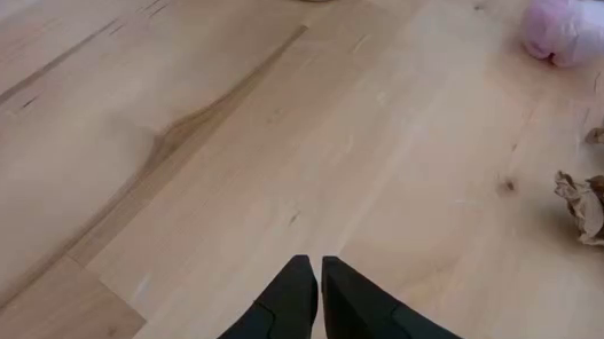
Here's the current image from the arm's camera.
State which way the trash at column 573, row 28 must move sideways for it to be horizontally centred in the photo.
left
Which vertical direction in the image should the gripper move in to avoid contact with the trash?
down
After a forward step of 82 mm, would the gripper's fingertips sit beyond the trash? (Y/N)
N
